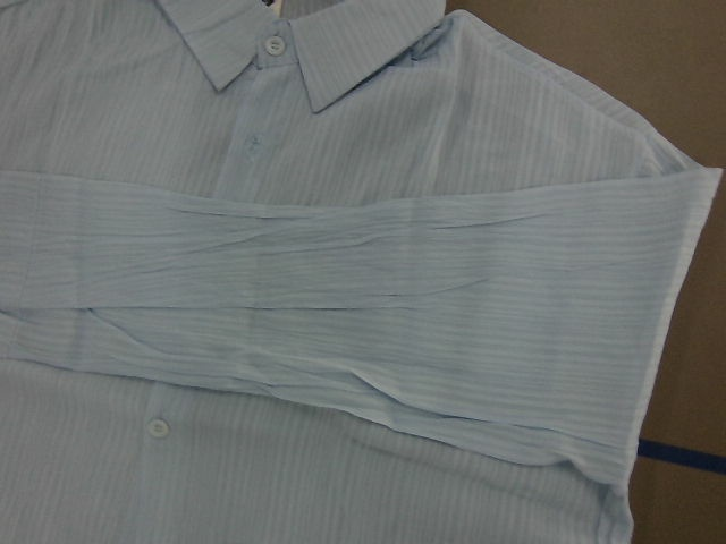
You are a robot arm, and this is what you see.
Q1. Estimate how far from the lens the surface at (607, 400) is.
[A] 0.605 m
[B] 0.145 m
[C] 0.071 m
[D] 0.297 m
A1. D

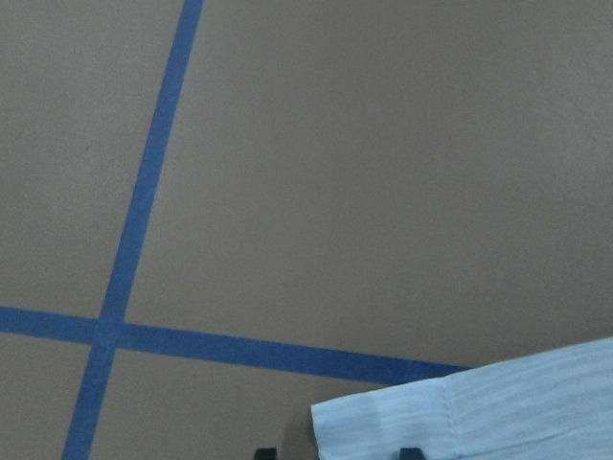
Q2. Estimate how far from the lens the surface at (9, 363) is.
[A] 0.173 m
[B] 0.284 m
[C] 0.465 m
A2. A

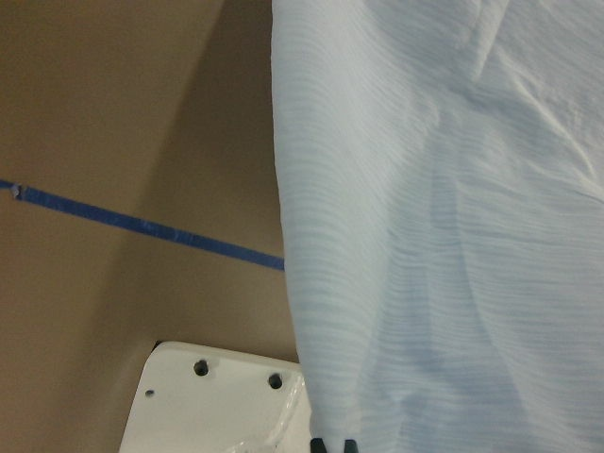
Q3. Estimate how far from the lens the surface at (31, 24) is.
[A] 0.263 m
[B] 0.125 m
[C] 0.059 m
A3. A

